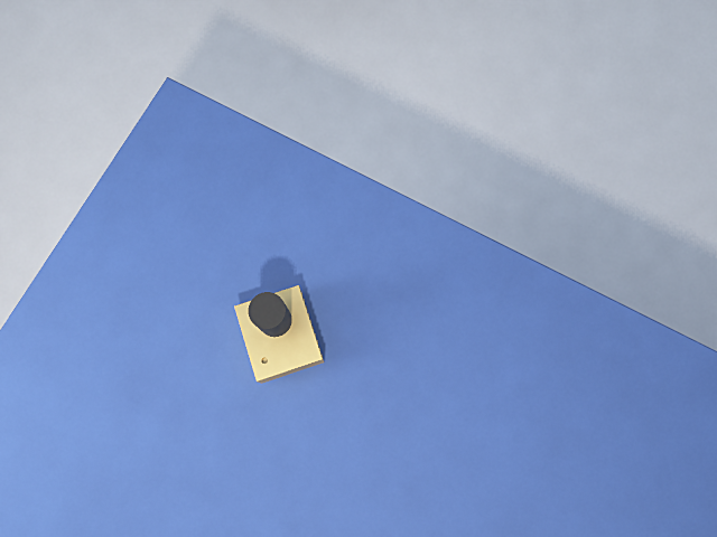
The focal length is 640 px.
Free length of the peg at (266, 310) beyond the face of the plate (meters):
0.063
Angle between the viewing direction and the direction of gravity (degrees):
13
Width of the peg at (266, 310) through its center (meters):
0.035
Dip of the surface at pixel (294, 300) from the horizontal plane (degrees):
0
